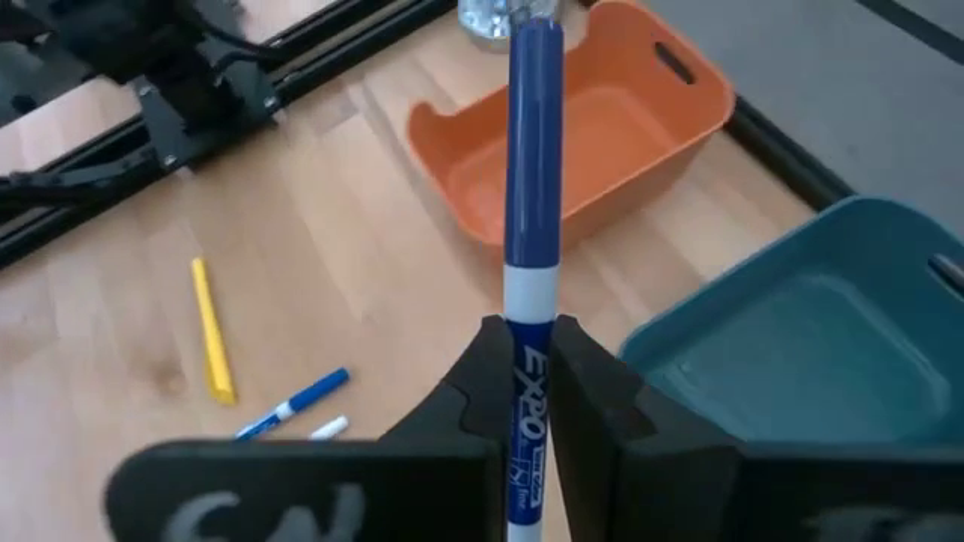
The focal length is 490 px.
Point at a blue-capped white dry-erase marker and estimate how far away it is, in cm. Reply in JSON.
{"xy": [533, 190], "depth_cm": 9.8}
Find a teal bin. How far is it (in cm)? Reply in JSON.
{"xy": [808, 353], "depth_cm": 32.2}
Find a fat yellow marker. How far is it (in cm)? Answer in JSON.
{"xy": [219, 374], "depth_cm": 37.4}
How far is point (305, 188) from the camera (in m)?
0.447
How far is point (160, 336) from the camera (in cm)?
40.9
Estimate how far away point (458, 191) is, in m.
0.414
